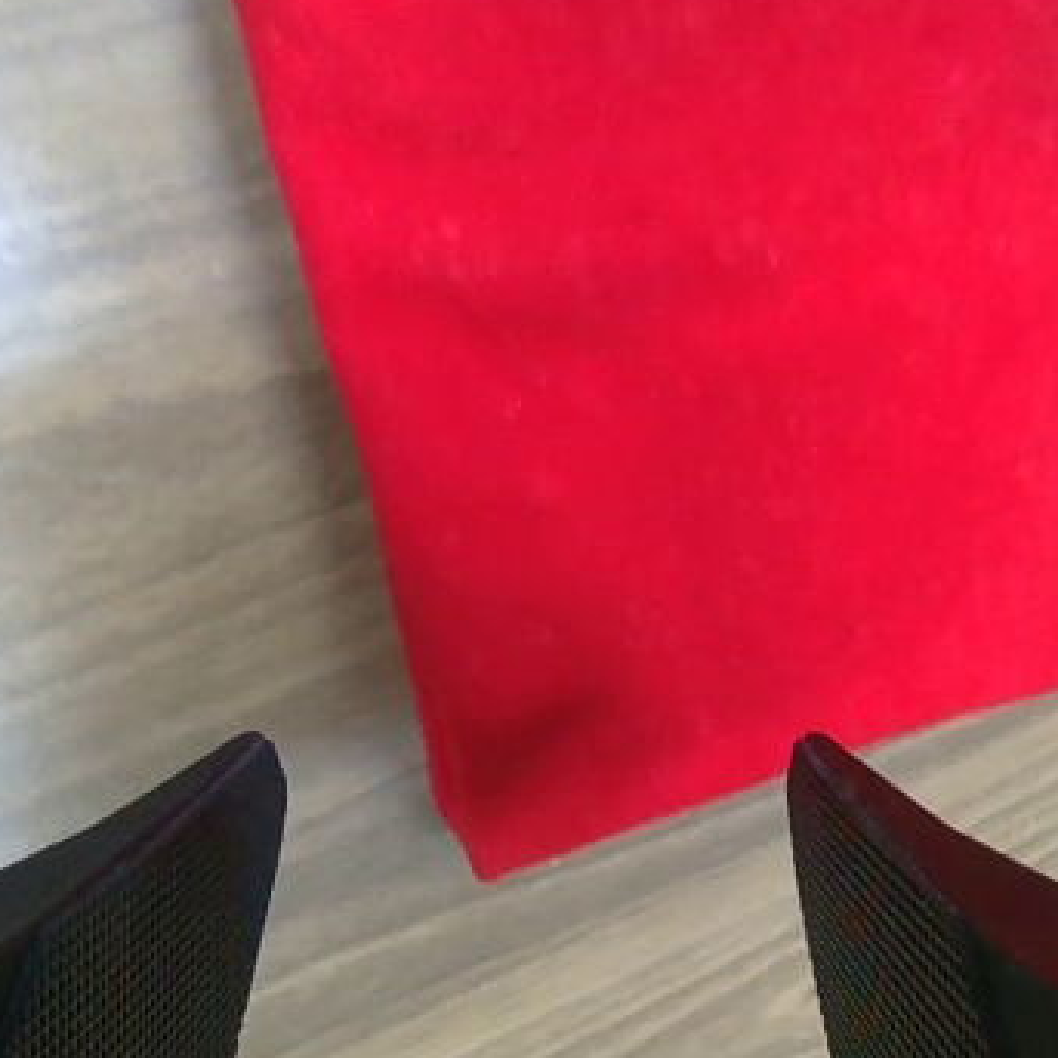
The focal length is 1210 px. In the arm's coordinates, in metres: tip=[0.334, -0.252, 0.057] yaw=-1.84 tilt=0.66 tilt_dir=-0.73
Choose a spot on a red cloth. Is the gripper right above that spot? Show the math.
Red cloth: pixel (889, 285)
Where the gripper would land: (479, 700)
Offset right in the image ~ 0.062 m
Offset up in the image ~ 0.056 m
Image right, in the arm's axes = (cos(yaw), sin(yaw)) = (cos(-1.84), sin(-1.84)) = (-0.266, -0.964)
Image up, in the arm's axes = (-sin(yaw), cos(yaw)) = (0.964, -0.266)
Move = offset right * image right + offset up * image up = 0.062 * (-0.266, -0.964) + 0.056 * (0.964, -0.266) = (0.037, -0.075) m
Goal = tip + move = (0.334, -0.252) + (0.037, -0.075) = (0.371, -0.327) m
Length of the move = sqrt(0.037**2 + (-0.075)**2) = 0.084 m
Lined up (within 0.02 m)? 0.084 >= 0.02, so no
